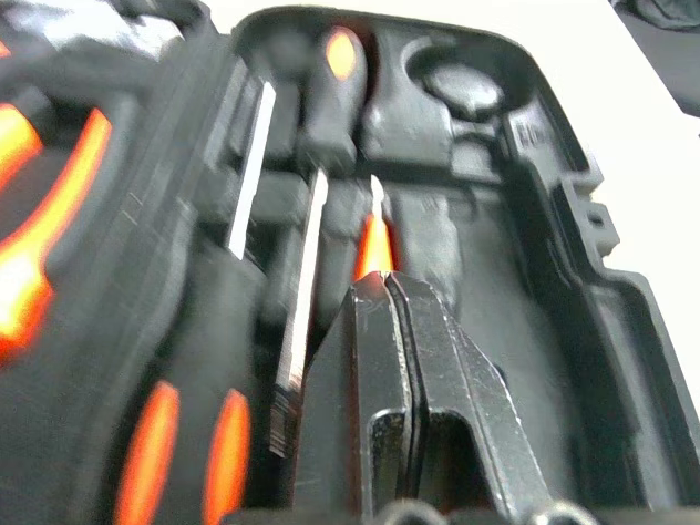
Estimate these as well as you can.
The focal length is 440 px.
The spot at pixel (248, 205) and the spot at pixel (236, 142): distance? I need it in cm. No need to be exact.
3 cm.
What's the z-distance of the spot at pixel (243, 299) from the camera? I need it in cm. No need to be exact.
11 cm.
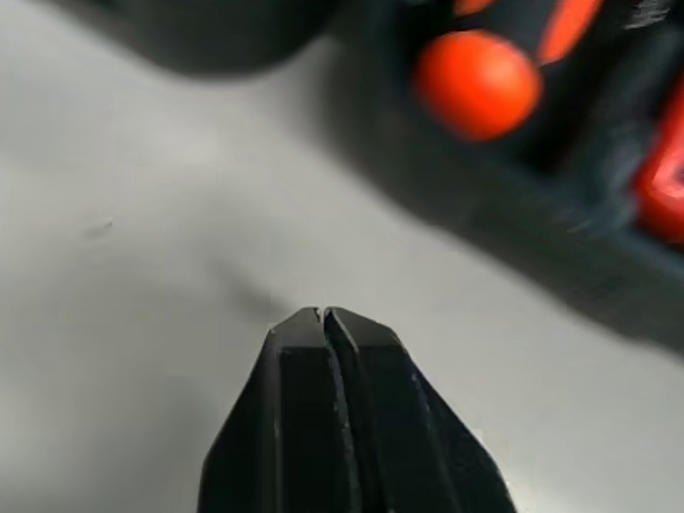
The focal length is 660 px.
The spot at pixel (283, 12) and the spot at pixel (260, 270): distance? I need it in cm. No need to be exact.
5 cm.
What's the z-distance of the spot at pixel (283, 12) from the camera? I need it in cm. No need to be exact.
12 cm.
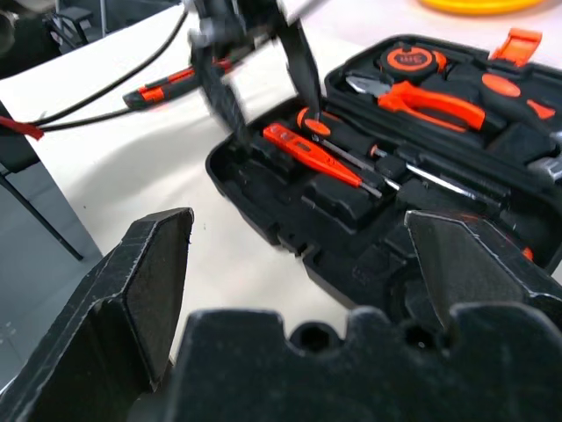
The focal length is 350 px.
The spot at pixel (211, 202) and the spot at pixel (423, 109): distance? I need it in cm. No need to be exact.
20 cm.
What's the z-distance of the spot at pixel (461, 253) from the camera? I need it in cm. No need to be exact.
7 cm.
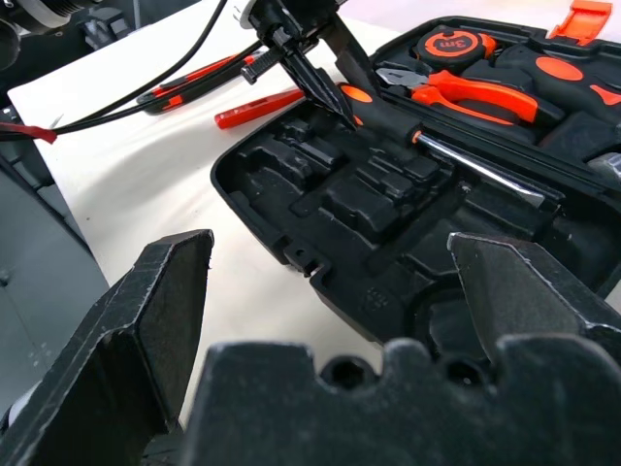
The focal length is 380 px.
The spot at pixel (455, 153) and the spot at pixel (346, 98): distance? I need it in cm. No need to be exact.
9 cm.
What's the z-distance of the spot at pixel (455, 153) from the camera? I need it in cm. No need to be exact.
25 cm.
